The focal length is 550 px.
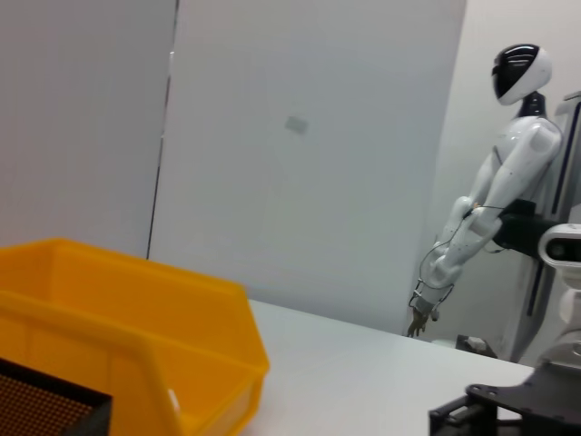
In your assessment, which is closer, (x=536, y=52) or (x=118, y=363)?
(x=118, y=363)

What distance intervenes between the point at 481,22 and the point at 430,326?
1.44 metres

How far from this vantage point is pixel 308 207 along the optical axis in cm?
81.1

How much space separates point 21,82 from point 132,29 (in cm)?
21.7

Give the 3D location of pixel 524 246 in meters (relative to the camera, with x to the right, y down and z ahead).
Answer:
(0.815, 0.089, 1.899)

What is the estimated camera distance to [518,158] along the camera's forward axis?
1.79 m

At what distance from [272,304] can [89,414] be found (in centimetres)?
59.3

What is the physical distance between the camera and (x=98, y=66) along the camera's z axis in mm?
652

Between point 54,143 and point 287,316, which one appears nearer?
point 54,143

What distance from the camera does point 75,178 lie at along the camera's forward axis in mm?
647

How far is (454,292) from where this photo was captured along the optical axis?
2.71 meters

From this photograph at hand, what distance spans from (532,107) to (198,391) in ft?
5.96

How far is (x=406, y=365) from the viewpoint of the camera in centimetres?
66.5

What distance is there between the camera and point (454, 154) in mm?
2563

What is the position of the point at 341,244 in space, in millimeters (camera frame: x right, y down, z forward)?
(84, 36, 809)

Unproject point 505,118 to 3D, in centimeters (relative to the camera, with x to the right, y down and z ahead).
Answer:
(99.2, -45.9, 251.0)

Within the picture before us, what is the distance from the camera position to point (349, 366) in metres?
0.64

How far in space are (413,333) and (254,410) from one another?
179.2 centimetres

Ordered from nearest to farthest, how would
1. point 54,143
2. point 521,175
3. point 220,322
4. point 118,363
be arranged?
point 118,363
point 220,322
point 54,143
point 521,175

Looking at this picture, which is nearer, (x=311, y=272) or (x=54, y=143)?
(x=54, y=143)

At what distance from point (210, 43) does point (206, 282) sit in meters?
0.47

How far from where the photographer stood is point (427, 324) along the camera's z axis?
2.76 m

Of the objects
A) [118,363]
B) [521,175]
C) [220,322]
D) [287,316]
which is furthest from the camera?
[521,175]
